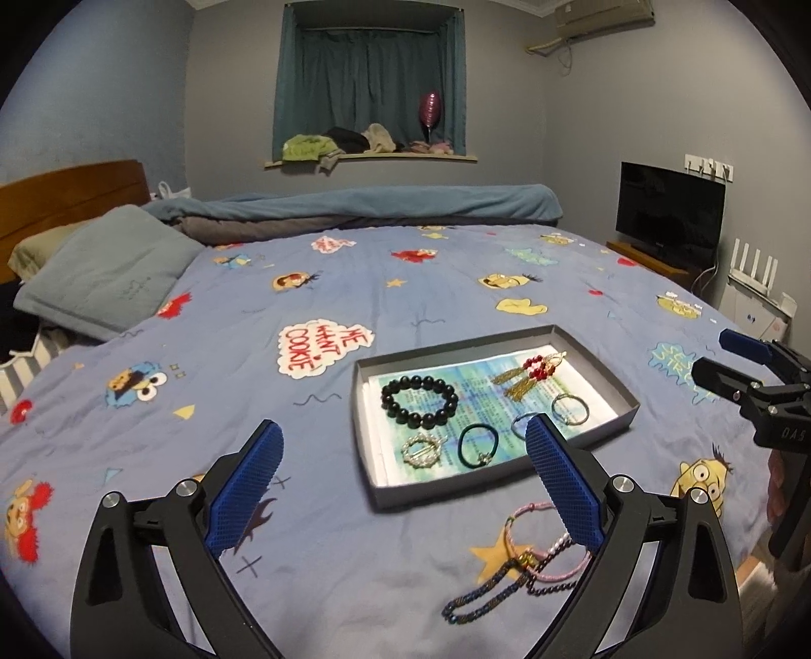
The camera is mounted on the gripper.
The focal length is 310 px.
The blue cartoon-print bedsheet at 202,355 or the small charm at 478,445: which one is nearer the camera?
the small charm
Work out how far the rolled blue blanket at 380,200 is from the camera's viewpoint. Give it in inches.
45.8 inches
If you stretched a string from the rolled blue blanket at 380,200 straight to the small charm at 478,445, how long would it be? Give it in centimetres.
109.2 centimetres
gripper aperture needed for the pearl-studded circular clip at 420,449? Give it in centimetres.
3.9 centimetres
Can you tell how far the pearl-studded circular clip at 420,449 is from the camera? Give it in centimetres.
29.6 centimetres
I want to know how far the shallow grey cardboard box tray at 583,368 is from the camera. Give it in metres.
0.366 metres
